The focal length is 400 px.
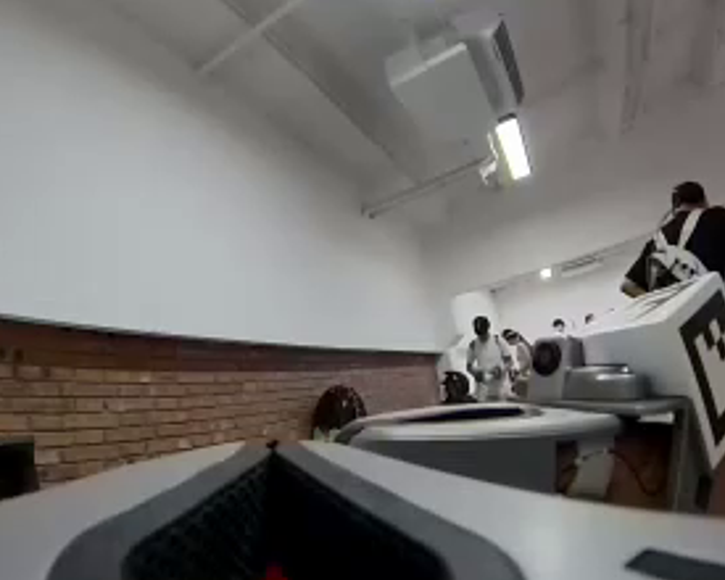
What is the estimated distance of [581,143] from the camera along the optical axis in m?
5.071

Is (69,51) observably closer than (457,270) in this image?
Yes

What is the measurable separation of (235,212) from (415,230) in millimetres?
3706

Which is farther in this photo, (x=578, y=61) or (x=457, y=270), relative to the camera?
(x=457, y=270)

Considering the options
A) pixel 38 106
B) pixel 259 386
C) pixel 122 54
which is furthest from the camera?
pixel 259 386

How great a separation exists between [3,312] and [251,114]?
2240 millimetres

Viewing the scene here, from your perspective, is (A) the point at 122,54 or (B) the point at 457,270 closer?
(A) the point at 122,54

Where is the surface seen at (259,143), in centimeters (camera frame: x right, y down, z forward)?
(-72.3, -106.4, 268.0)

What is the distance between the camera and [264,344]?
2.303m

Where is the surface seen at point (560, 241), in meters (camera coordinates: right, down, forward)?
(2.571, -0.581, 5.063)

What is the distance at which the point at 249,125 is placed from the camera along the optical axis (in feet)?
8.597

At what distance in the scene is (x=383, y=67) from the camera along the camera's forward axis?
2.952 meters

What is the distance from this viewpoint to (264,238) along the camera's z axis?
250.0 centimetres

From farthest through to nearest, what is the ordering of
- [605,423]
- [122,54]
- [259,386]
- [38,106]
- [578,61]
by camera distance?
[578,61] → [259,386] → [122,54] → [38,106] → [605,423]

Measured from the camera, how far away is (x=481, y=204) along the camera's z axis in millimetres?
5503

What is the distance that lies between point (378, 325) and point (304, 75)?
229.8cm

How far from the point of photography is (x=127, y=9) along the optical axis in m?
1.663

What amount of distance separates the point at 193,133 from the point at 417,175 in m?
2.783

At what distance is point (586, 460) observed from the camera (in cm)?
13.5

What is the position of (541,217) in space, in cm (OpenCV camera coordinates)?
(239.0, -90.9, 517.4)

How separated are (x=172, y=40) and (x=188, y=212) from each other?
118.1 cm

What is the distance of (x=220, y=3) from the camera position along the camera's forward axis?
1.861m

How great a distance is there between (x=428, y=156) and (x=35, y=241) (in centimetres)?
392.1
